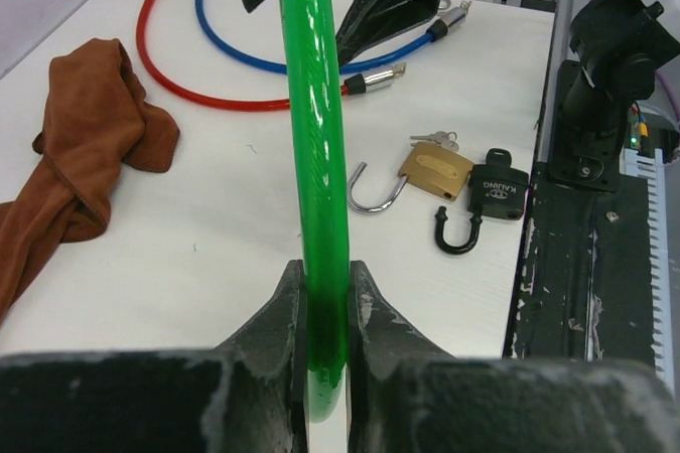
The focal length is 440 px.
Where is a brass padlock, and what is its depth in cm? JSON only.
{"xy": [434, 168], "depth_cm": 46.1}
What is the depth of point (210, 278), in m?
0.42
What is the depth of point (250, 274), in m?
0.42
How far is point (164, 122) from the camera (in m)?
0.51
